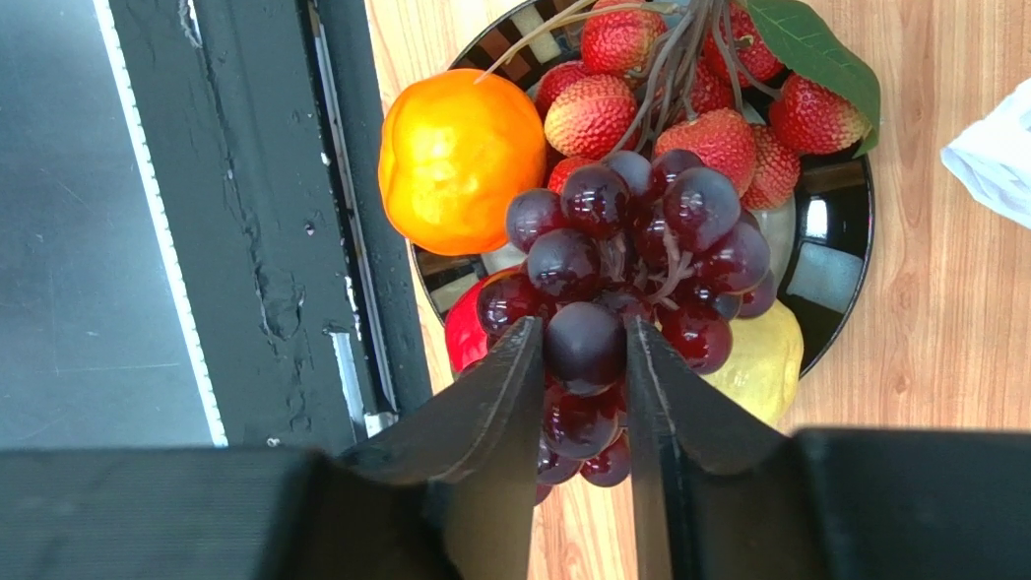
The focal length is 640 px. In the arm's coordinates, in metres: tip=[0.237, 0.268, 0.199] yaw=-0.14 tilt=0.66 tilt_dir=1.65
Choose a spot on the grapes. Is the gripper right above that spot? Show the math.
Grapes: at (626, 241)
Where the gripper would land: (580, 332)
Error right in the image ≈ 0.008 m
Error up in the image ≈ 0.016 m
Image right, in the arm's axes = (cos(yaw), sin(yaw)) = (cos(-0.14), sin(-0.14)) = (0.990, -0.140)
Image up, in the arm's axes = (-sin(yaw), cos(yaw)) = (0.140, 0.990)
Move = error right × image right + error up × image up = 0.008 × (0.990, -0.140) + 0.016 × (0.140, 0.990) = (0.010, 0.015) m
Target = tip + move = (0.237, 0.268) + (0.010, 0.015) = (0.247, 0.283) m
Length of the move = √(0.010² + 0.015²) = 0.018 m
Lined up (within 0.02 m)? 0.018 < 0.02, so yes
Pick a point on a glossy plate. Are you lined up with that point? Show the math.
Glossy plate: at (834, 263)
Where the gripper would land: (580, 332)
Error right in the image ≈ 0.089 m
Error up in the image ≈ -0.020 m (measured parallel to the ground, though from here the point appears above the landing spot)
Image right, in the arm's axes = (cos(yaw), sin(yaw)) = (cos(-0.14), sin(-0.14)) = (0.990, -0.140)
Image up, in the arm's axes = (-sin(yaw), cos(yaw)) = (0.140, 0.990)
Move = error right × image right + error up × image up = 0.089 × (0.990, -0.140) + (-0.020) × (0.140, 0.990) = (0.085, -0.032) m
Target = tip + move = (0.237, 0.268) + (0.085, -0.032) = (0.322, 0.236) m
Length of the move = √(0.085² + (-0.032)²) = 0.091 m
Lined up (within 0.02 m)? 0.091 ≥ 0.02, so no
